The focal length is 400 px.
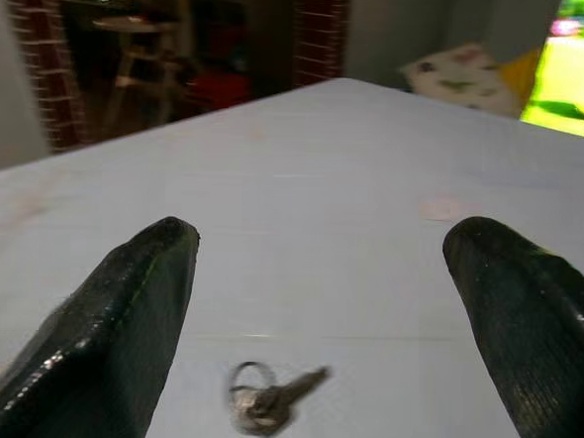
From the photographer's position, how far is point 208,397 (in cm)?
20.8

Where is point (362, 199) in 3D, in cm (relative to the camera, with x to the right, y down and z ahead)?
(7.0, -2.0, 39.7)

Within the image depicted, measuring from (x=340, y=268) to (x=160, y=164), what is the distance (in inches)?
9.78

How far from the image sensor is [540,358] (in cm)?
6.7

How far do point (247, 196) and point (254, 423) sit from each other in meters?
0.23

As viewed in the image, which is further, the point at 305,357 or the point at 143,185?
the point at 143,185

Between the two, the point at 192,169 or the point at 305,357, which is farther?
the point at 192,169

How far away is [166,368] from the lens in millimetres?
83

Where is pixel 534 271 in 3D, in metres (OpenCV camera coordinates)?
(0.043, 0.009, 0.070)

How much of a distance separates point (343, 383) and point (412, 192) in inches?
9.72

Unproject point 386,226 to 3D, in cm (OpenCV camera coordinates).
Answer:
(8.4, 0.6, 35.7)

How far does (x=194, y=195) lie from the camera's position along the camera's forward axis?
386mm

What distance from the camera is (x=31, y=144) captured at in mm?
791

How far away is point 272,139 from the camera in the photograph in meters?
0.52

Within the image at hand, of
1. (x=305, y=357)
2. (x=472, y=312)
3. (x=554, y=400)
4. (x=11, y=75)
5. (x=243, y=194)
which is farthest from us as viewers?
(x=11, y=75)

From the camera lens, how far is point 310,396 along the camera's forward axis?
0.695 feet

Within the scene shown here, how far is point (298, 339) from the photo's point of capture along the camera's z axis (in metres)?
0.24

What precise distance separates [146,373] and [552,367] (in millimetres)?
68

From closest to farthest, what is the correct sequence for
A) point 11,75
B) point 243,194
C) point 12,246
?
point 12,246, point 243,194, point 11,75

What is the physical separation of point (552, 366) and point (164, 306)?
0.224 feet

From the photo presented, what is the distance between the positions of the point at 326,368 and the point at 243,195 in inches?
8.15

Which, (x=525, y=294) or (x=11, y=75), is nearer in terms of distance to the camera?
(x=525, y=294)

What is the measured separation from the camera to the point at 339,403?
21.0cm
